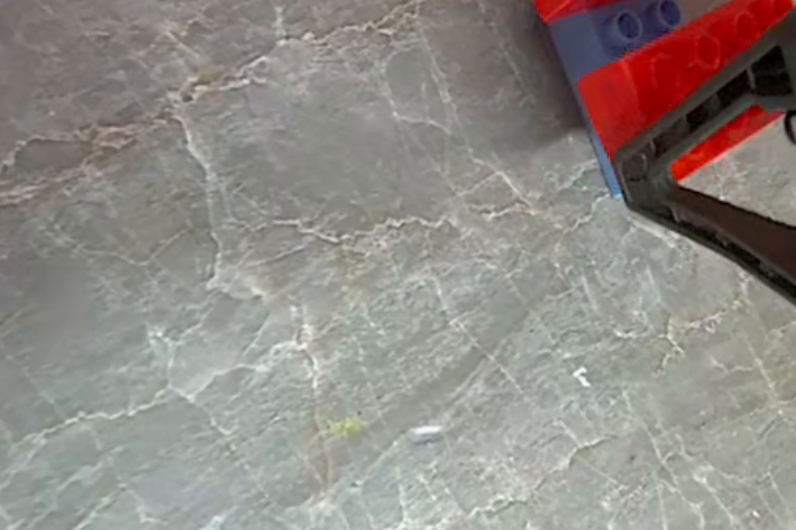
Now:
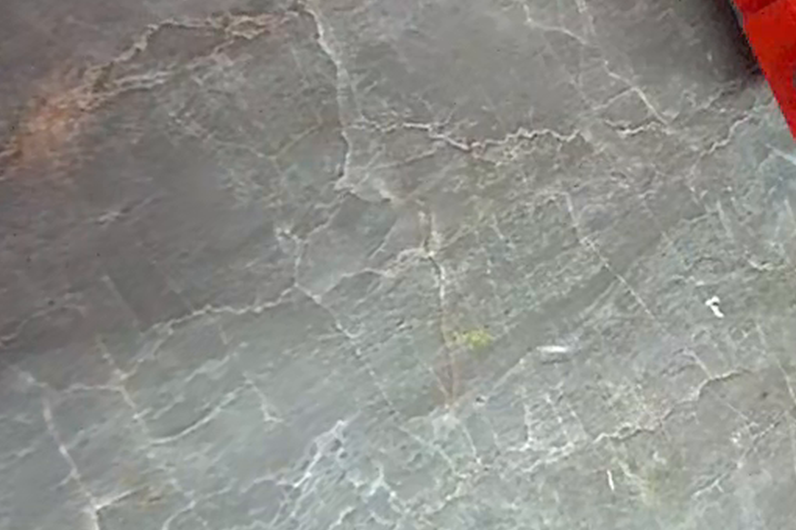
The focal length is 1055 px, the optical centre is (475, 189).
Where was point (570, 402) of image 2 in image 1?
[444, 480]
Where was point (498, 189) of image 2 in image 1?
[368, 278]
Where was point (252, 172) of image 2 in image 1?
[122, 279]
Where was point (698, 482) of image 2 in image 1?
out of view
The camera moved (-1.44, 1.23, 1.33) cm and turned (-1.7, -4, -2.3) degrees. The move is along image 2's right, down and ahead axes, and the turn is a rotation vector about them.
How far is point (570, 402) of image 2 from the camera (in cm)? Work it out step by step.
Same point in image 1: (444, 480)
Lens distortion: small, but non-square pixels can throw off triangulation
Estimated depth ≈ 24.9 cm
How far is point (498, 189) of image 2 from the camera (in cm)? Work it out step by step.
Same point in image 1: (368, 278)
Lens distortion: small
Without the rotation = (368, 278) rotated by (1.7, 4, 2.3) degrees = (439, 243)
Parallax in x = 439 - 498 = -59 px
Pixels from centre = 439 - 475 = -36 px
Depth = (focal length · move right - pixels from centre · move ahead) / parallax = (1055 · (-1.44) - (-36) · 1.33) / (-59) = (-1519.2 - (-47.88)) / (-59) = -1471.32 / (-59) = 24.9 cm
